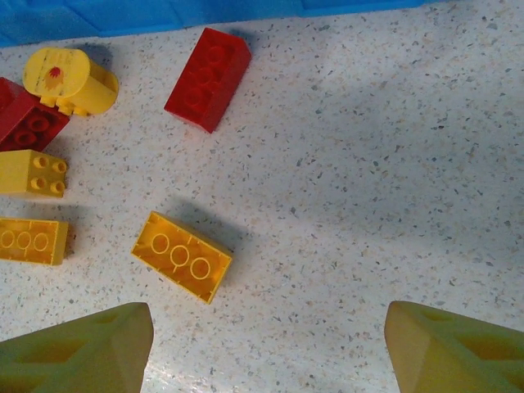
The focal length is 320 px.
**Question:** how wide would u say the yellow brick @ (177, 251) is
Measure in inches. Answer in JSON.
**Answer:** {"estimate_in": 1.3}

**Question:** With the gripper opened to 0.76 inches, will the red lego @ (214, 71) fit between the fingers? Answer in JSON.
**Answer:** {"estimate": false}

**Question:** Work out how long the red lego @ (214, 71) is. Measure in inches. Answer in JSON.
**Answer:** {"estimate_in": 2.5}

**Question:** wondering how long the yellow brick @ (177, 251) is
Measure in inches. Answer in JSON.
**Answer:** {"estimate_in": 2.4}

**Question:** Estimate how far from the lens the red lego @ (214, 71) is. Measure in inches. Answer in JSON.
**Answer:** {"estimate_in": 8.5}

